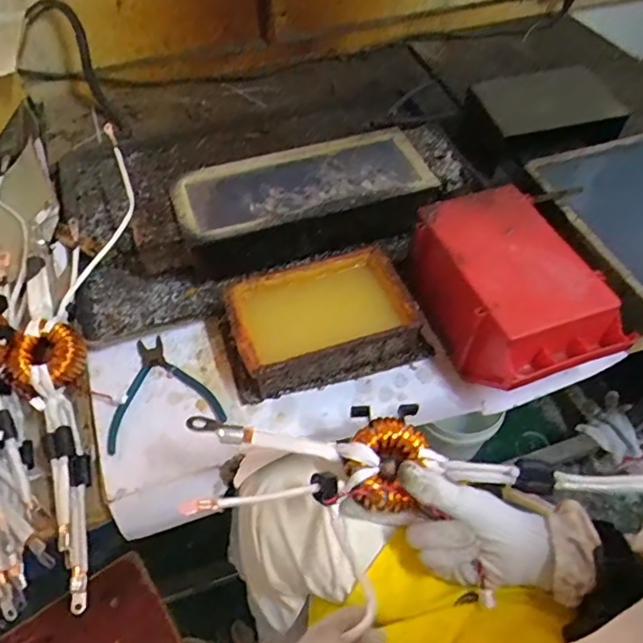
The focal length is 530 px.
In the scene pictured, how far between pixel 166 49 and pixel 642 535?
1.13 metres

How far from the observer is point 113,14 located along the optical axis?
0.98 metres

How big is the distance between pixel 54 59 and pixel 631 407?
59.43 inches

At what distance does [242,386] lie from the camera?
24.22 inches

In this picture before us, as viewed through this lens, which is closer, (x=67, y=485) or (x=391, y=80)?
(x=67, y=485)

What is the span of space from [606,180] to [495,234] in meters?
0.51

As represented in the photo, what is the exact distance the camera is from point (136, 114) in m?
1.04

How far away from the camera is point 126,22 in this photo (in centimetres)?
100.0

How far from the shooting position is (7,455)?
22.13 inches

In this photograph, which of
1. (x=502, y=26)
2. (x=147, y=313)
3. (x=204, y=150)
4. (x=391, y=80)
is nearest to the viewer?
(x=147, y=313)

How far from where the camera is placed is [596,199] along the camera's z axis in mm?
1061

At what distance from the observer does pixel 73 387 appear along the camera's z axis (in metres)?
0.62

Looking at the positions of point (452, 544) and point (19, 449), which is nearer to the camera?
point (452, 544)

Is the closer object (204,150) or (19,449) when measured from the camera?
(19,449)

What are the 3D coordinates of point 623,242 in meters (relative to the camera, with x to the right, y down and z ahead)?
(0.729, -0.192, 1.286)

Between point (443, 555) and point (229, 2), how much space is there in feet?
3.50

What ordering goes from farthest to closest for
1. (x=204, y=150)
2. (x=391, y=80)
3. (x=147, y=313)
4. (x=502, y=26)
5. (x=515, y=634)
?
(x=502, y=26), (x=391, y=80), (x=204, y=150), (x=147, y=313), (x=515, y=634)

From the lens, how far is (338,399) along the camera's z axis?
1.986 ft

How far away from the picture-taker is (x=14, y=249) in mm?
759

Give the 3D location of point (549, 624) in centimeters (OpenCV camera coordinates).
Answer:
(18.4, 24.5, 43.0)

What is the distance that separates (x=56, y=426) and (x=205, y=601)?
0.72m

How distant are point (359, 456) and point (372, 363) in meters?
0.17

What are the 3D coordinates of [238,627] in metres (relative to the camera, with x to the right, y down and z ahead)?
(-0.122, 0.449, 0.781)
